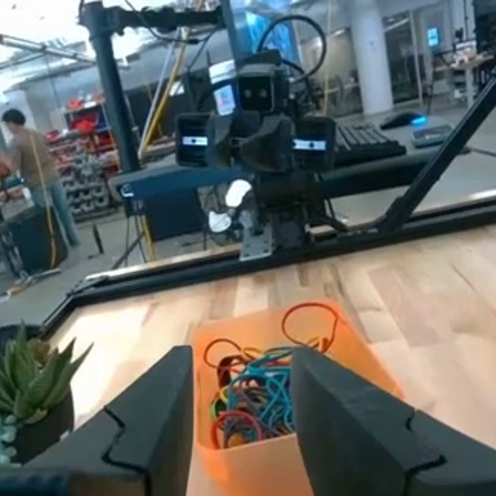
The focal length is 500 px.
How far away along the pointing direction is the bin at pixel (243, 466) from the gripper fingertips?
around 10.2 cm
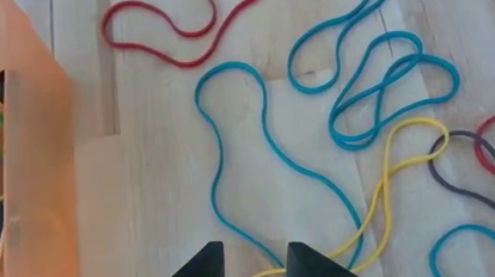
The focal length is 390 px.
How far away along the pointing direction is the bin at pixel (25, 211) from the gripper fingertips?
around 6.7 cm
